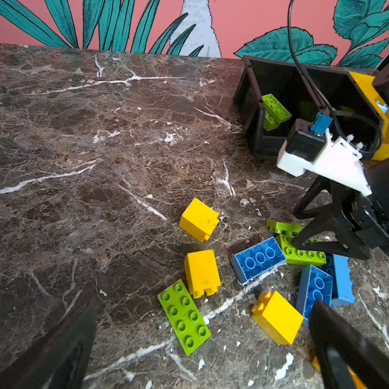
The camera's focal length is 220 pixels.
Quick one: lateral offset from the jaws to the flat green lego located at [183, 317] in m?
left 0.016 meters
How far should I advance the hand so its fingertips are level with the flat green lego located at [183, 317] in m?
0.092 meters
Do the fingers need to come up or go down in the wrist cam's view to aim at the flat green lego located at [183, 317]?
down
